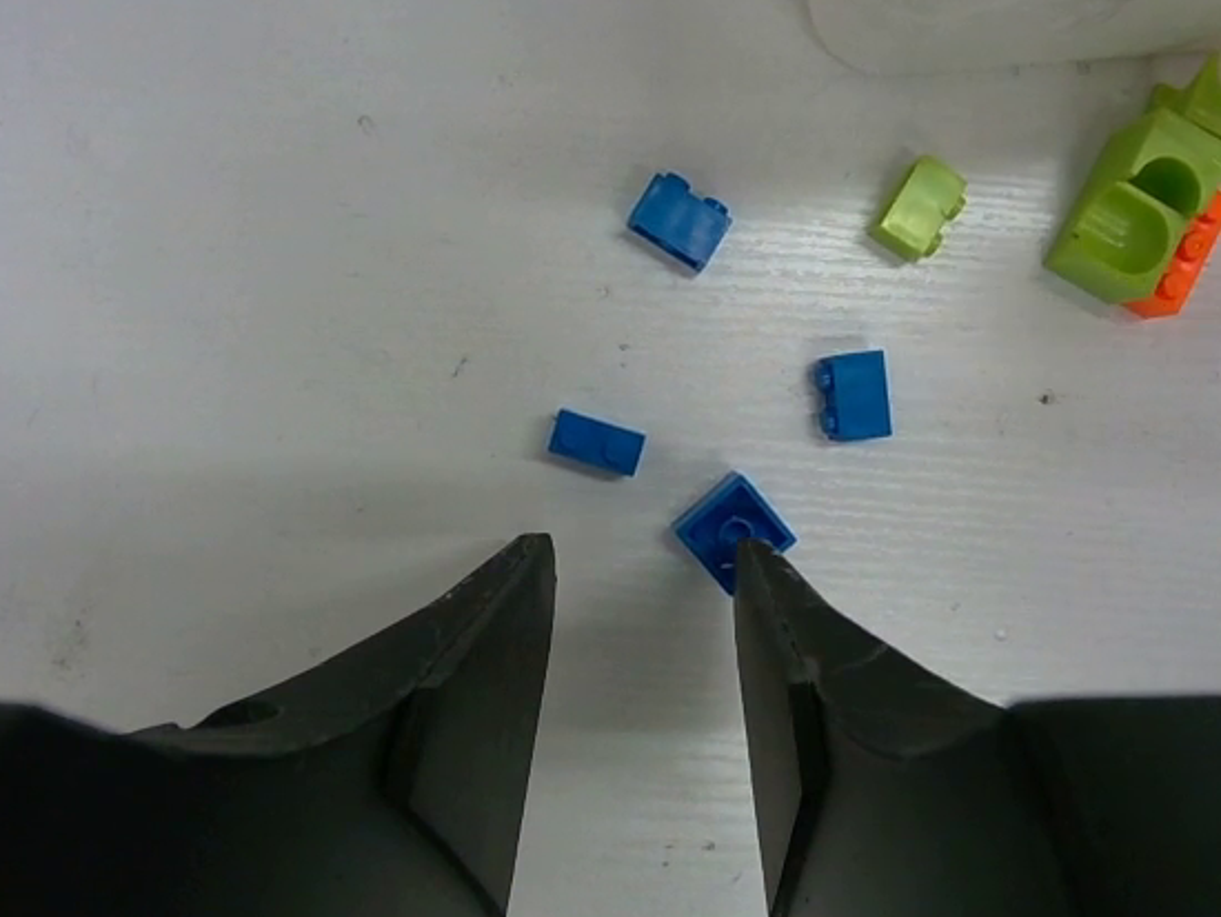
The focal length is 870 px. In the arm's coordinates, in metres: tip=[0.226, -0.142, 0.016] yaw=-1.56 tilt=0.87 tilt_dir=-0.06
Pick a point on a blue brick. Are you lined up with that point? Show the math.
Blue brick: pixel (582, 438)
Going straight down, the gripper lands at: (652, 547)
Gap right in the picture ≈ -0.012 m
Gap up in the picture ≈ 0.020 m
Picture right, in the arm's axes = (cos(yaw), sin(yaw)) = (cos(-1.56), sin(-1.56)) = (0.011, -1.000)
Picture up, in the arm's axes = (-sin(yaw), cos(yaw)) = (1.000, 0.011)
Move = gap right × picture right + gap up × picture up = -0.012 × (0.011, -1.000) + 0.020 × (1.000, 0.011) = (0.020, 0.012) m
New position = tip + move = (0.226, -0.142) + (0.020, 0.012) = (0.246, -0.130) m
Distance to move = √(0.020² + 0.012²) = 0.023 m
Lined up (within 0.02 m)? 0.023 ≥ 0.02, so no
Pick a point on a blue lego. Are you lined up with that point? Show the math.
Blue lego: pixel (735, 514)
Going straight down, the gripper lands at: (652, 547)
Gap right in the picture ≈ 0.014 m
Gap up in the picture ≈ 0.007 m
Picture right, in the arm's axes = (cos(yaw), sin(yaw)) = (cos(-1.56), sin(-1.56)) = (0.011, -1.000)
Picture up, in the arm's axes = (-sin(yaw), cos(yaw)) = (1.000, 0.011)
Move = gap right × picture right + gap up × picture up = 0.014 × (0.011, -1.000) + 0.007 × (1.000, 0.011) = (0.007, -0.014) m
New position = tip + move = (0.226, -0.142) + (0.007, -0.014) = (0.233, -0.156) m
Distance to move = √(0.007² + (-0.014)²) = 0.016 m
Lined up (within 0.02 m)? 0.016 < 0.02, so yes
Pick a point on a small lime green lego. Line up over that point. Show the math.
Small lime green lego: pixel (929, 198)
Going straight down, the gripper lands at: (652, 547)
Gap right in the picture ≈ 0.050 m
Gap up in the picture ≈ 0.062 m
Picture right, in the arm's axes = (cos(yaw), sin(yaw)) = (cos(-1.56), sin(-1.56)) = (0.011, -1.000)
Picture up, in the arm's axes = (-sin(yaw), cos(yaw)) = (1.000, 0.011)
Move = gap right × picture right + gap up × picture up = 0.050 × (0.011, -1.000) + 0.062 × (1.000, 0.011) = (0.063, -0.049) m
New position = tip + move = (0.226, -0.142) + (0.063, -0.049) = (0.289, -0.191) m
Distance to move = √(0.063² + (-0.049)²) = 0.080 m
Lined up already (within 0.02 m)? 0.080 ≥ 0.02, so no
